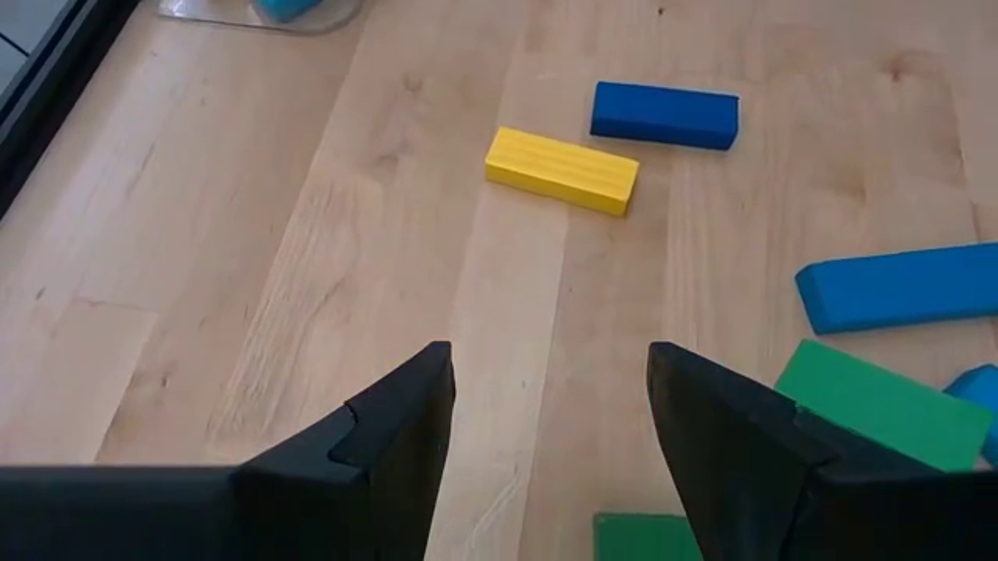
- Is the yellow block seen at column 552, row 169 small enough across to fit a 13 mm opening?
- Nope.
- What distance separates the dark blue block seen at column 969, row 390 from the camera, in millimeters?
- Roughly 193 mm from the viewpoint.
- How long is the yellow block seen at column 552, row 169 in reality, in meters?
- around 0.071 m
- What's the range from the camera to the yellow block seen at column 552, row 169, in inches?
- 9.6 in, roughly.
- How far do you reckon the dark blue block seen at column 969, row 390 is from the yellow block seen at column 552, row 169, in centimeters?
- That's roughly 19.0 cm.
